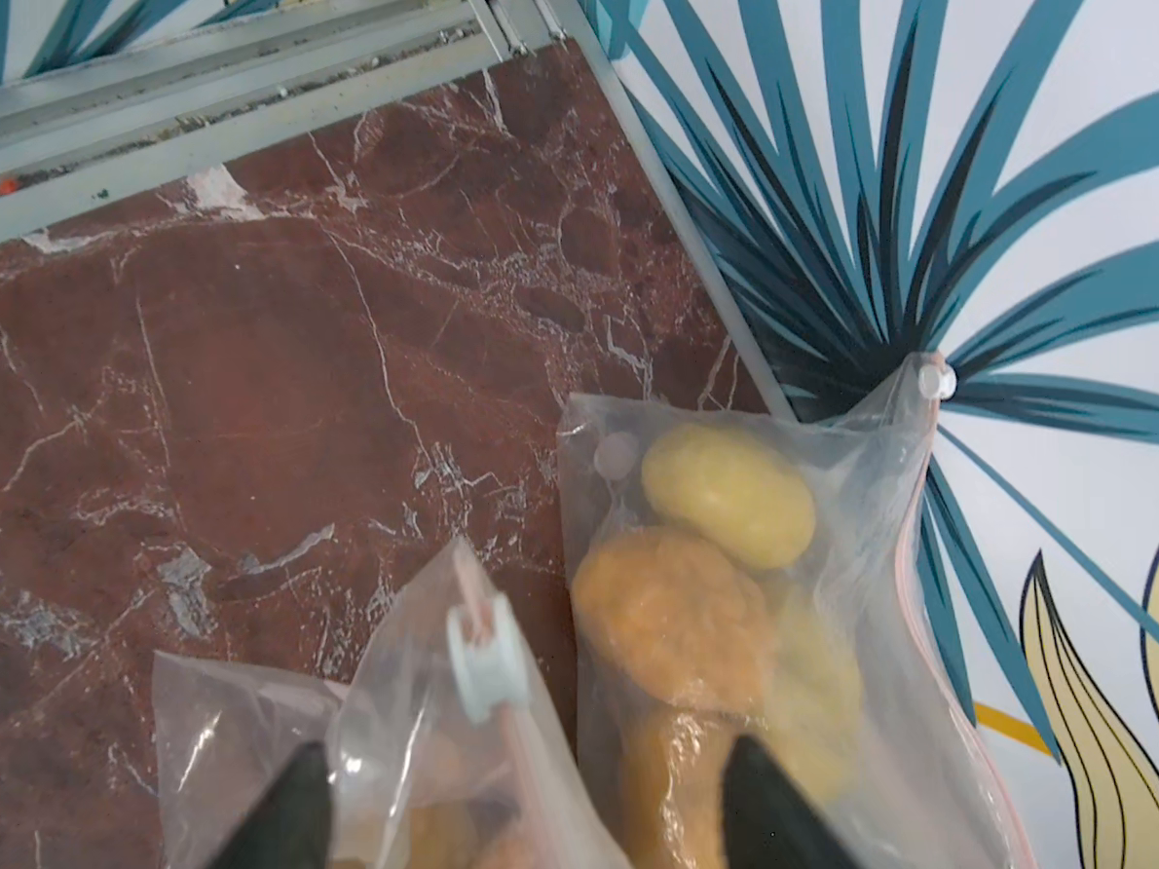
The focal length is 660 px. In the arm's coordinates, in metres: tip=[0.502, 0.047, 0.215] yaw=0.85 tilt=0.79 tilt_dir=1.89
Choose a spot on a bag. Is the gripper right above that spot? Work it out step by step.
Bag: at (733, 523)
Going straight down, the gripper lands at: (310, 614)
Gap right in the image ≈ 0.158 m
Gap up in the image ≈ 0.034 m
Image right, in the arm's axes = (cos(yaw), sin(yaw)) = (cos(0.85), sin(0.85)) = (0.660, 0.751)
Image up, in the arm's axes = (-sin(yaw), cos(yaw)) = (-0.751, 0.660)
Move = gap right × image right + gap up × image up = 0.158 × (0.660, 0.751) + 0.034 × (-0.751, 0.660) = (0.079, 0.141) m
New position = tip + move = (0.502, 0.047) + (0.079, 0.141) = (0.581, 0.188) m
Distance to move = √(0.079² + 0.141²) = 0.162 m
Lined up (within 0.02 m)? 0.162 ≥ 0.02, so no
